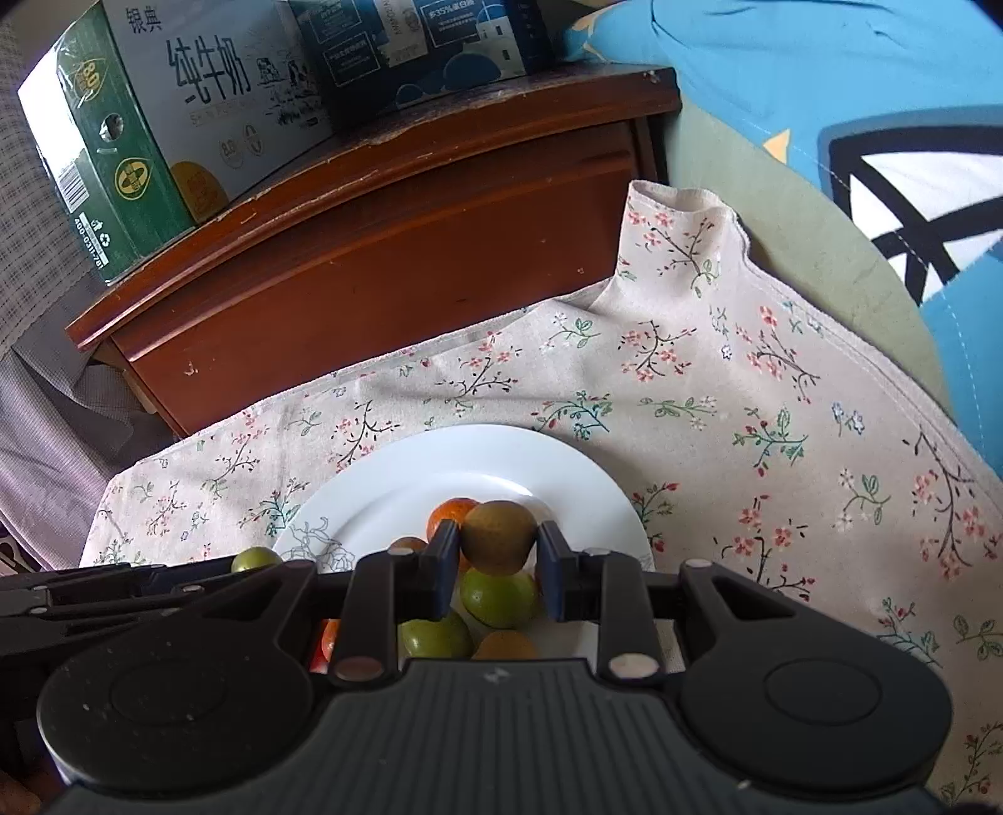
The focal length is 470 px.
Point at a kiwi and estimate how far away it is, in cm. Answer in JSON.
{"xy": [499, 530], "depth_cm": 13.7}
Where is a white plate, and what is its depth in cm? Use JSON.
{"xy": [384, 496], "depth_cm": 25.9}
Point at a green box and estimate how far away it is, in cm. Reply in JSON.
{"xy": [133, 182], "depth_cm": 20.6}
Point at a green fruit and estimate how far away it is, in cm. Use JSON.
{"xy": [496, 601], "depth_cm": 17.6}
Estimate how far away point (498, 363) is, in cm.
32.2
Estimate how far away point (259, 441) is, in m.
0.33
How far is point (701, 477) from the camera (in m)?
0.22
